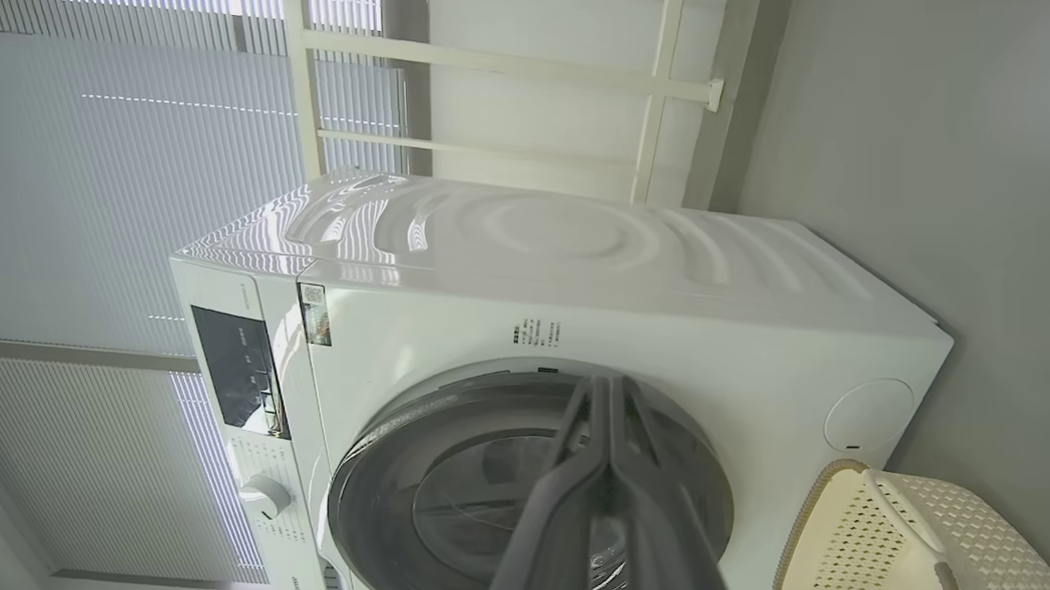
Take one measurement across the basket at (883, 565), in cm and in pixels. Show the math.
True span ≈ 25.5 cm
Endpoints: (779, 565), (1047, 565)
Span in the image = 1047 - 779 = 268 px
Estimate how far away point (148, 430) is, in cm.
165.5
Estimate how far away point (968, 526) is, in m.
0.40
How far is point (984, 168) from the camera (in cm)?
50.9
